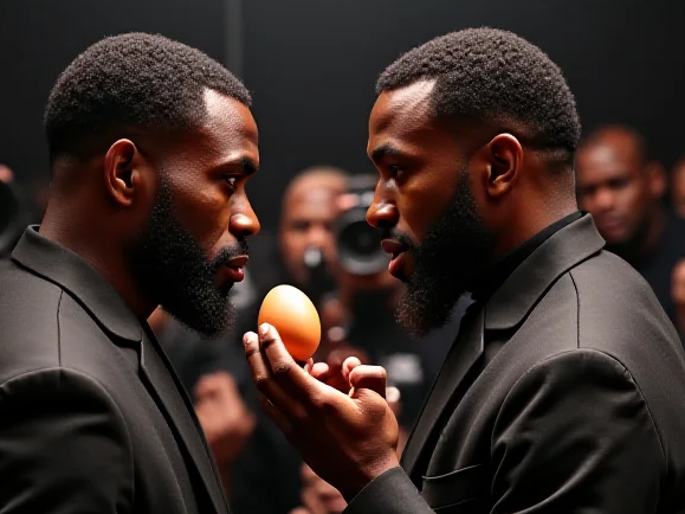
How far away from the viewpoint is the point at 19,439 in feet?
3.80

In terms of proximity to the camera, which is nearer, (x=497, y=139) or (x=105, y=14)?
(x=497, y=139)

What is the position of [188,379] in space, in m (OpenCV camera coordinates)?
(-0.47, 0.37, 3.51)

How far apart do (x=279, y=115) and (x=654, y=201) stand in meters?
1.31

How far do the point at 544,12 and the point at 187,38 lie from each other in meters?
1.18

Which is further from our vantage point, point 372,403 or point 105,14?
point 105,14

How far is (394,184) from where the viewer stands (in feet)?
5.24

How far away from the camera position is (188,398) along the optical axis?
5.02 feet

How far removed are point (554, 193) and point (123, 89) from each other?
0.57 metres

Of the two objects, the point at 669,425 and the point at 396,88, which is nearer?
the point at 669,425

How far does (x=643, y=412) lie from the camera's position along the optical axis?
1280 millimetres

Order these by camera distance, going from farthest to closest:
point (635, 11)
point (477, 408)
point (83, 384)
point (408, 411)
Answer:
1. point (635, 11)
2. point (408, 411)
3. point (477, 408)
4. point (83, 384)

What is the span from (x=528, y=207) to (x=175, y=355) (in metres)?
2.15

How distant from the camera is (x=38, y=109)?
3.74 m

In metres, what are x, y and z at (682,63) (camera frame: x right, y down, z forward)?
(1.17, -0.66, 3.99)

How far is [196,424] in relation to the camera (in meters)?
1.50

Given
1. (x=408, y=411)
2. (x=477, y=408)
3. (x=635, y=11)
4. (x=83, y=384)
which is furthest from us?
(x=635, y=11)

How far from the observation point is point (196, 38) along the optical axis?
3.82 m

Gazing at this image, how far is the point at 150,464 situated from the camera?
1277mm

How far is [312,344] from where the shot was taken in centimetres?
160

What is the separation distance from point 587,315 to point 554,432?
0.17 m

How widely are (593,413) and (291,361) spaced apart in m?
0.36

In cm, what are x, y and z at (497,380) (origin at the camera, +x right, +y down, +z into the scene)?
(19, 15, 140)
